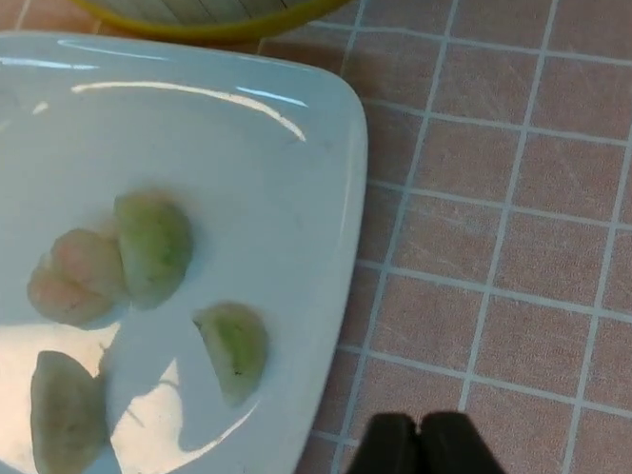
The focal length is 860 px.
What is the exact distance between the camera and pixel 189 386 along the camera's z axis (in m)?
0.403

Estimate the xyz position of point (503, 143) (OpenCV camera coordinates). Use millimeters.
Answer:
(87, -44, 397)

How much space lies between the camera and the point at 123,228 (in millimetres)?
412

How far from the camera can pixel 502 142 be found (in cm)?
39.8

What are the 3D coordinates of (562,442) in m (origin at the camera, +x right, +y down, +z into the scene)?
(0.103, 0.086, 0.354)

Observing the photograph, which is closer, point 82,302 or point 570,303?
point 570,303

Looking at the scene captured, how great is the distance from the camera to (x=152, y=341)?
1.363 ft

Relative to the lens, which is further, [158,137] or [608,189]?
[158,137]

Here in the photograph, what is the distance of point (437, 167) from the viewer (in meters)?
0.403

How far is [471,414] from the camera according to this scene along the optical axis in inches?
14.48

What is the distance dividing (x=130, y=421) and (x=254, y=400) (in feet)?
0.200

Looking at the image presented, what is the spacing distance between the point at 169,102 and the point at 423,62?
0.129 metres

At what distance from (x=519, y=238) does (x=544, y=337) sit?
1.83 inches

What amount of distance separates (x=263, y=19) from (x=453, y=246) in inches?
5.83

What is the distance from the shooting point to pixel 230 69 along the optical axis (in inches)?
16.88

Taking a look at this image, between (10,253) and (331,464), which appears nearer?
(331,464)

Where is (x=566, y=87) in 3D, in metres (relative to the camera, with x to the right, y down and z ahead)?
(0.117, -0.070, 0.396)

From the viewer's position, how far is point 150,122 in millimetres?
447

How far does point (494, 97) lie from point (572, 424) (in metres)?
0.155

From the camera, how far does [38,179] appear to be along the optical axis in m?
0.456

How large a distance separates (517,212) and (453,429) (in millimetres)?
290
